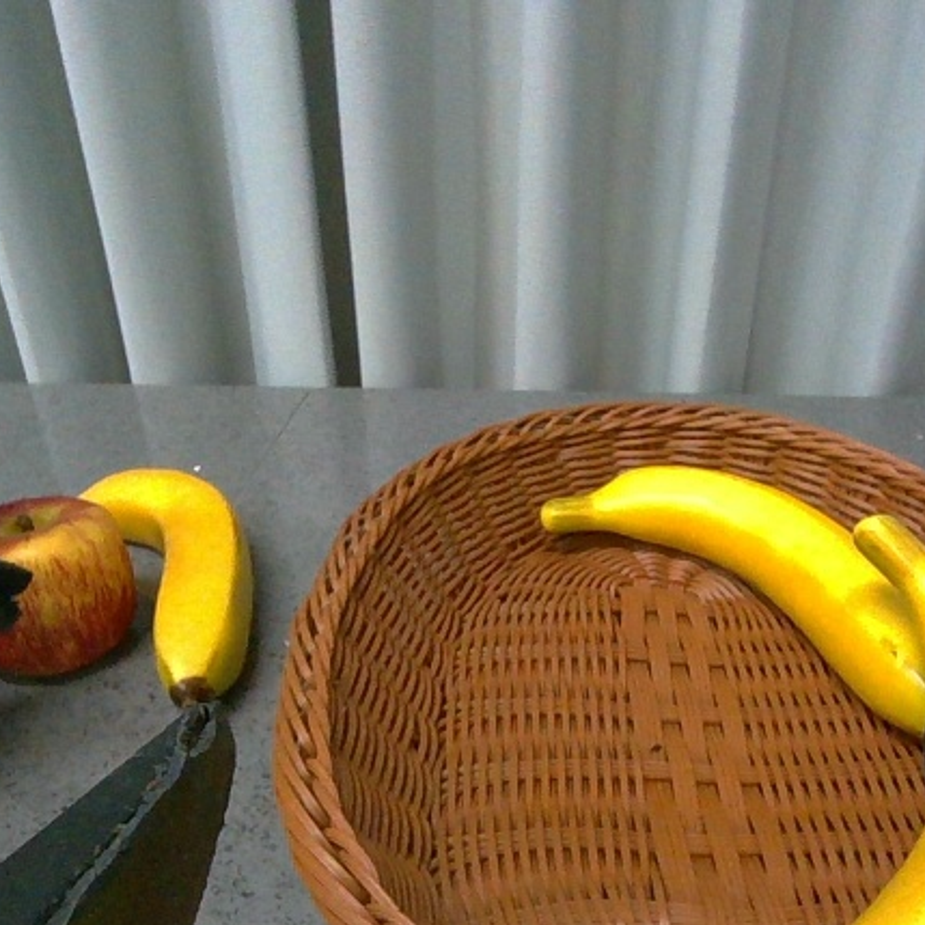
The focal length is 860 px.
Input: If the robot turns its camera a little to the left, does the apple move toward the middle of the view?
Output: Yes
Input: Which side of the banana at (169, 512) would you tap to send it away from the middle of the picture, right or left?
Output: Right
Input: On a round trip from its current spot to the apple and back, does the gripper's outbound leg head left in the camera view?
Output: Yes
